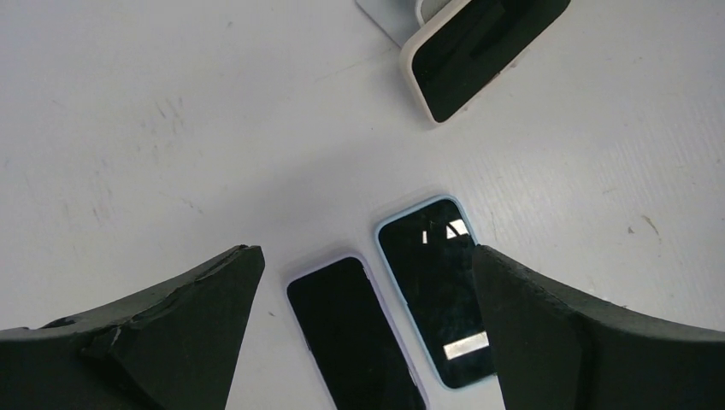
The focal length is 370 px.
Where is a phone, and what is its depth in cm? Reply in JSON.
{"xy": [350, 337], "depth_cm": 30.3}
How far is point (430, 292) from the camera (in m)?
0.29
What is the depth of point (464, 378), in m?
0.29
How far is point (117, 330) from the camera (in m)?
0.07
